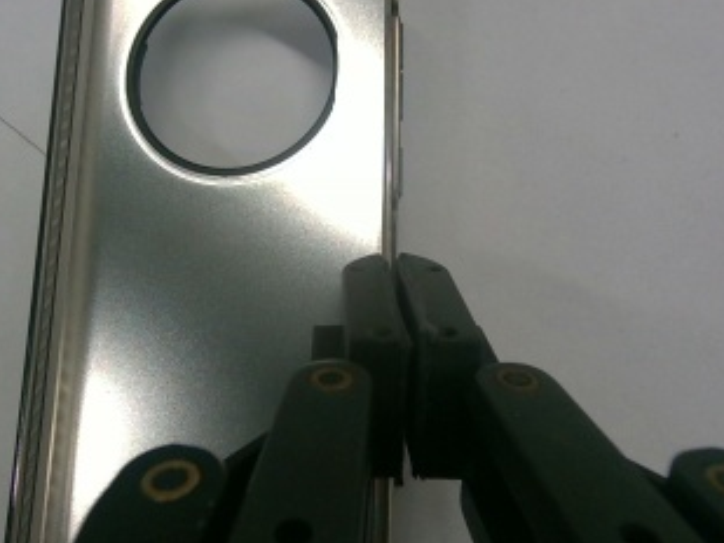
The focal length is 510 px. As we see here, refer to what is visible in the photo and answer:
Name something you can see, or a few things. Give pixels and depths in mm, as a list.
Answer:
- metal plate [200, 345]: 101 mm

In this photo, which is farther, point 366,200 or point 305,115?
point 305,115

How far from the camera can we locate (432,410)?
3.01 inches

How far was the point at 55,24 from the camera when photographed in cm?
14.9

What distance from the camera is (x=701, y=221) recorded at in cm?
12.5

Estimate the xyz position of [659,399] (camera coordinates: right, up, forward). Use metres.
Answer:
(0.068, -0.029, 0.117)

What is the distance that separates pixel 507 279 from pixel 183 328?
2.98 inches

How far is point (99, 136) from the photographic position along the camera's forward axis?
4.42 inches

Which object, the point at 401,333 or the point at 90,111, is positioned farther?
the point at 90,111

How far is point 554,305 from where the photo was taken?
12.3cm

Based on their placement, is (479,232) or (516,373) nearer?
(516,373)

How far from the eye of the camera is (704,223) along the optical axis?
0.12 m

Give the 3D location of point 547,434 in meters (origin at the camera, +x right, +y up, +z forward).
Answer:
(0.022, -0.019, 0.061)

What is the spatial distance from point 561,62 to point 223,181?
0.09 meters

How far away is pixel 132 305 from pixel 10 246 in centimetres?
6.1

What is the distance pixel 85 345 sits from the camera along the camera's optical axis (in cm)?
10.1

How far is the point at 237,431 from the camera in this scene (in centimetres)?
9.7

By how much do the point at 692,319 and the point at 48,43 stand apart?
190 mm
